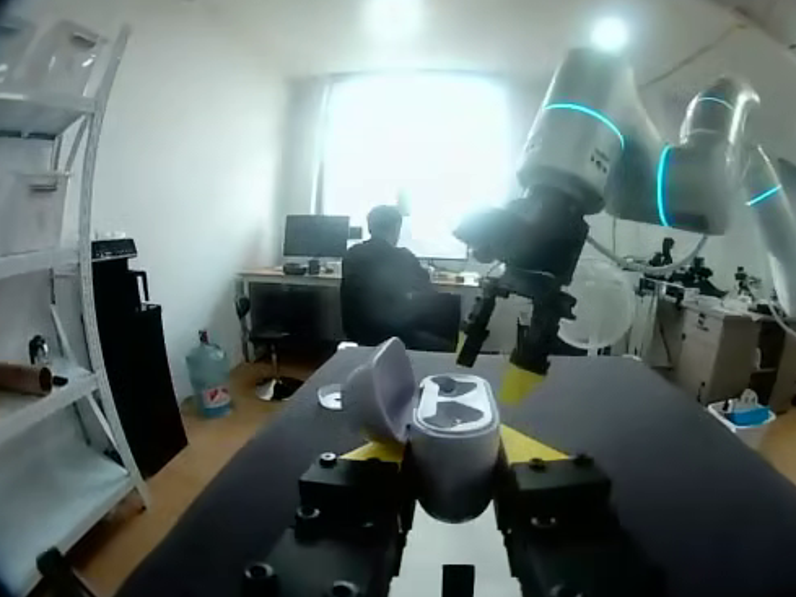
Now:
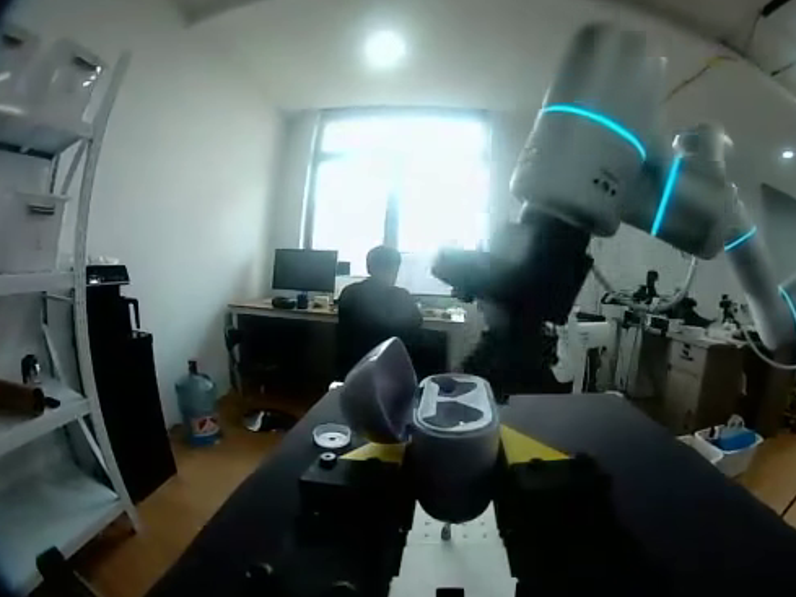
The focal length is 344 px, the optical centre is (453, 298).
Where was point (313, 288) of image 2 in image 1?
[325, 254]
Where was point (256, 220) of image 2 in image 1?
[266, 187]
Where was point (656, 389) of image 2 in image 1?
[670, 359]
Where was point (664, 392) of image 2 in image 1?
[678, 362]
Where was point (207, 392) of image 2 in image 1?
[218, 363]
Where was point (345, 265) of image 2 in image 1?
[357, 230]
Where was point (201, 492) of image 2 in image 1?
[211, 462]
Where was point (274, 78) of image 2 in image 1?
[280, 46]
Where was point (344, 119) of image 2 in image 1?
[354, 83]
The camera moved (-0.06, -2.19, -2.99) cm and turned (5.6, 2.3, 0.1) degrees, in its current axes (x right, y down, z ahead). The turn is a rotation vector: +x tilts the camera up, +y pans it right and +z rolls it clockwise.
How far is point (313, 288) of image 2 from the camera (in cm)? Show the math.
Match in image 1: (325, 254)
Lens distortion: too large to triangulate
Depth by eye ≈ 252.4 cm
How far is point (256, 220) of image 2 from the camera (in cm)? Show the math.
Match in image 1: (266, 187)
Lens distortion: too large to triangulate
Depth by eye ≈ 247.9 cm
